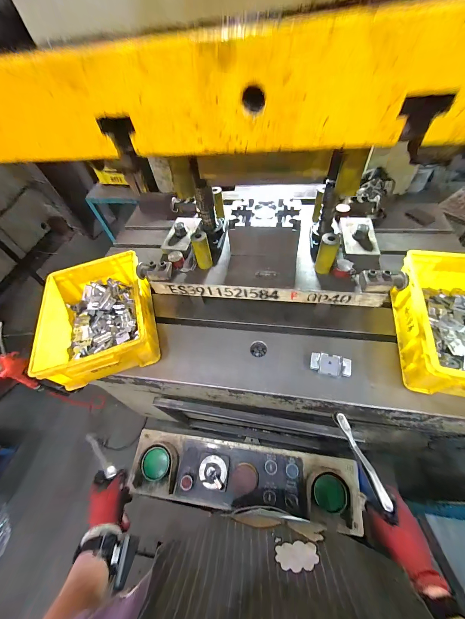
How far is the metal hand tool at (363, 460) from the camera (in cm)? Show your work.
Opposite edges: (336, 413), (391, 513)
Actual size across the view ≈ 22.5 cm
Size in the image = √((391 - 336)² + (513 - 413)²) = 114 px
Focal length ≈ 240 px
Depth = focal length × actual size / size in the image = 240 × 22.5 / 114 = 47.4 cm
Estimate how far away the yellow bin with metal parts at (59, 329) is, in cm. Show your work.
Opposite edges: (27, 368), (157, 330)
Actual size across the view ≈ 38.1 cm
Size in the image = √((157 - 27)² + (368 - 330)²) = 135 px
Depth = focal length × actual size / size in the image = 240 × 38.1 / 135 = 67.7 cm
